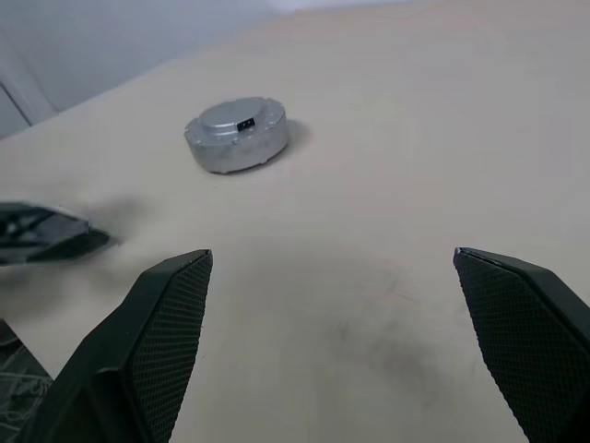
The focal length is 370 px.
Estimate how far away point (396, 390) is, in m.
0.146
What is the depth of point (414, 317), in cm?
17.3
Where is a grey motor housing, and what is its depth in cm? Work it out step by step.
Pixel: (241, 133)
Opposite edges: (190, 146), (286, 122)
Size in the image = √((286 − 190)² + (146 − 122)²) = 99 px
Real size ≈ 8.4 cm
Depth = focal length × real size ÷ size in the image = 370 × 8.4 ÷ 99 = 31.4 cm
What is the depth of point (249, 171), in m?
0.318
